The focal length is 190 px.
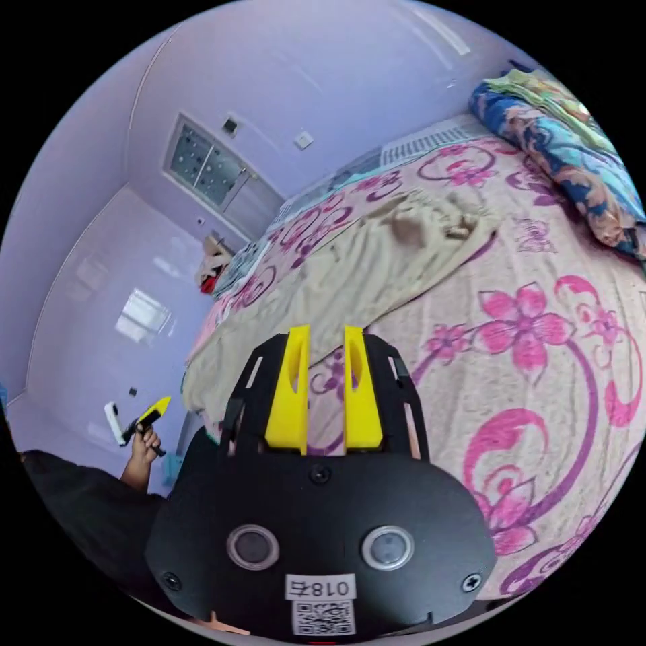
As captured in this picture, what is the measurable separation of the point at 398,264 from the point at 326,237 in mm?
341

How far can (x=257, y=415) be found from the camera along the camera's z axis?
0.067 meters

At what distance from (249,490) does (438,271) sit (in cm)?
32.5

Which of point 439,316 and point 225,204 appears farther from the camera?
point 225,204

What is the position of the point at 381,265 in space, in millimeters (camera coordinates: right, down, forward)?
(104, -115, 324)

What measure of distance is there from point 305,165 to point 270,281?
1.179 meters

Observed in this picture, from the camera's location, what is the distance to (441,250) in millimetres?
270

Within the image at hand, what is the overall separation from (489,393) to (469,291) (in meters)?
0.140

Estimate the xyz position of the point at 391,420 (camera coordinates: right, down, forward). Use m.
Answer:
(0.026, 0.035, 0.065)

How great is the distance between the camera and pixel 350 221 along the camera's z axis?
0.526m

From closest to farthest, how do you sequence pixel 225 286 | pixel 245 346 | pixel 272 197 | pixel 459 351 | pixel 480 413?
pixel 480 413
pixel 459 351
pixel 245 346
pixel 225 286
pixel 272 197

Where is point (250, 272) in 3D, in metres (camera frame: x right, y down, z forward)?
(-0.374, -0.283, 0.890)

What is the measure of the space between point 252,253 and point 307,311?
0.704m

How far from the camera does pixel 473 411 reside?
151mm

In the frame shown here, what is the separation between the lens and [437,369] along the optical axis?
0.199 meters

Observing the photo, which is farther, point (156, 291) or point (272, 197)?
point (156, 291)

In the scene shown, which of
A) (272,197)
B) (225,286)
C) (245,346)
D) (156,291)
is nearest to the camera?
(245,346)

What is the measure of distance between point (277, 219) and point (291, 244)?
72.5 centimetres

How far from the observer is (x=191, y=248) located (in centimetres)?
228.0

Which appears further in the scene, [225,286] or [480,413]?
[225,286]

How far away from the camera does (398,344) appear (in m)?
0.249

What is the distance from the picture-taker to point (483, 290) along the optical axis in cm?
20.1

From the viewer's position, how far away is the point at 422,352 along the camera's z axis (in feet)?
0.730
